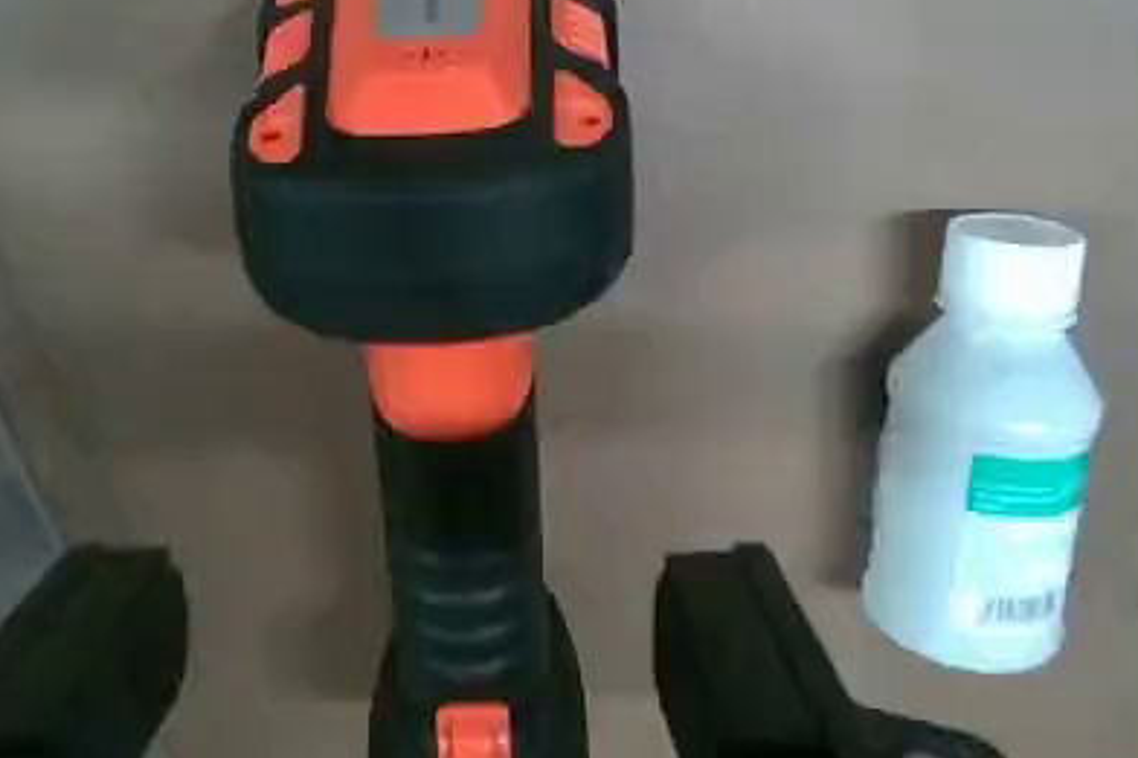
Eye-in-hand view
If a visual-servo error is the white bottle near (982, 445)'s pixel position minus the barcode scanner near (439, 236)'s, does the x part of that error point left or right? Format: JSON
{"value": "right"}

If a depth cutoff kept only the closer of the barcode scanner near (439, 236) and the white bottle near (982, 445), would the barcode scanner near (439, 236) be kept? Format: JSON
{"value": "yes"}

To crop this photo so the barcode scanner near (439, 236) is cut out but the white bottle near (982, 445) stays in, which side should be trimmed: right or left? Format: JSON
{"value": "left"}

